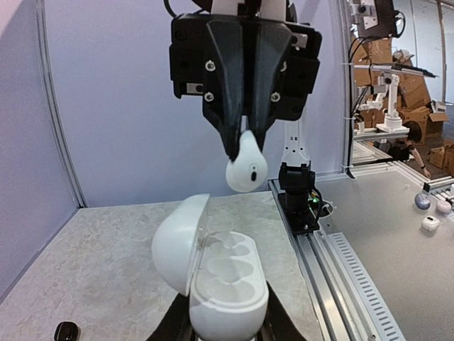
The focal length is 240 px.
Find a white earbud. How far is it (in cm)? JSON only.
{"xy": [246, 173], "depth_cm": 8.6}
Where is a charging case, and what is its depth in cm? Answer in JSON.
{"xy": [215, 269], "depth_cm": 7.6}
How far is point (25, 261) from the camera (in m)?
0.501
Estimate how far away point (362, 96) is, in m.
0.703
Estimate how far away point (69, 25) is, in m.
0.620
